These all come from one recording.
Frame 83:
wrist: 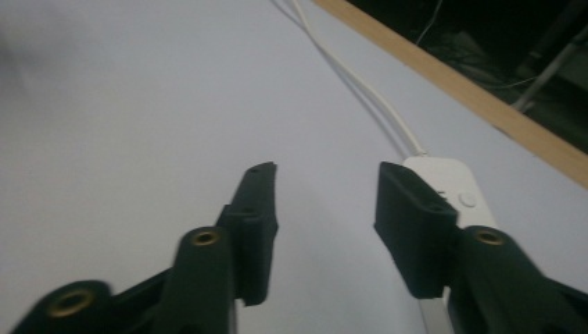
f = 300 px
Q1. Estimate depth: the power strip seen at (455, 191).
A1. That's 255 millimeters.

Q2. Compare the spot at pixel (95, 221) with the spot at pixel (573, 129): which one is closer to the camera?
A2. Going with the spot at pixel (95, 221).

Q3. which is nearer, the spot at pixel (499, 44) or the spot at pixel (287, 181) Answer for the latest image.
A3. The spot at pixel (287, 181) is in front.

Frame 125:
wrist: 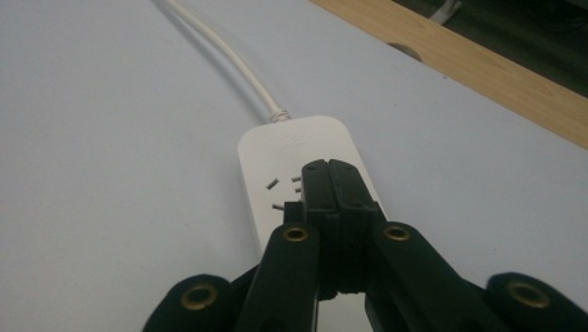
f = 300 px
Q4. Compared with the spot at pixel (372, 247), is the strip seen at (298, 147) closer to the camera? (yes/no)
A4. No

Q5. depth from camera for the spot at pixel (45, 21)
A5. I'd say 239 millimeters.

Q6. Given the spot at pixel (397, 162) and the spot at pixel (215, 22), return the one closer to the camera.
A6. The spot at pixel (397, 162) is closer to the camera.

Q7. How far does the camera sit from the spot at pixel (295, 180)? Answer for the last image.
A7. Somewhere near 159 millimeters.

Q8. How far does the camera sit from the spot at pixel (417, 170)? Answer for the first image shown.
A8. Estimated at 264 millimeters.

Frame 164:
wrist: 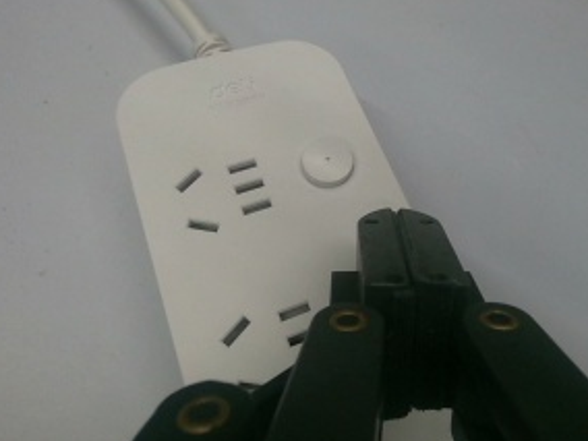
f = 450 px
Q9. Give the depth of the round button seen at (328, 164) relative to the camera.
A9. The depth is 119 millimeters.

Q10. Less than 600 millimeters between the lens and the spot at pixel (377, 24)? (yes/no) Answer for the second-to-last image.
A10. Yes

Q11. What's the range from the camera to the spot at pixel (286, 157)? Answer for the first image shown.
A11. 295 millimeters.

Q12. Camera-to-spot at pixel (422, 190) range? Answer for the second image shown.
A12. The depth is 200 millimeters.

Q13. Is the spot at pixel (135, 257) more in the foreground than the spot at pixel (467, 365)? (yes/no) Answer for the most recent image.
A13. No

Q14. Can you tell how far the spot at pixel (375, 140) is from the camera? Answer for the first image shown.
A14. I'd say 325 millimeters.

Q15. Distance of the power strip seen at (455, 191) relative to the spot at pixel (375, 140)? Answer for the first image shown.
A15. That's roughly 98 millimeters.

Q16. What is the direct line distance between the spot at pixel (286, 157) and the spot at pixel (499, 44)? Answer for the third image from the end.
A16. About 1888 millimeters apart.

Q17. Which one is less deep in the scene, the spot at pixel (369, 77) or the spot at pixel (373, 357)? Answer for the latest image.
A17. The spot at pixel (373, 357), it seems.

